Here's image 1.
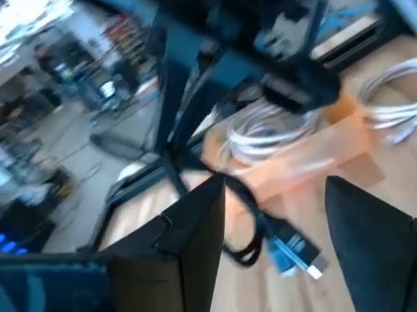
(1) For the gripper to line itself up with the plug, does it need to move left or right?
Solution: Right.
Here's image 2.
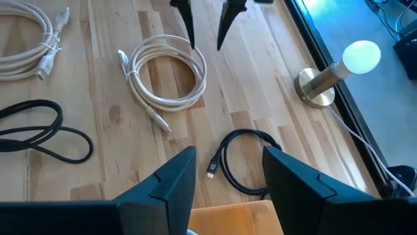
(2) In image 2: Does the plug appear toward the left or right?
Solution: Left.
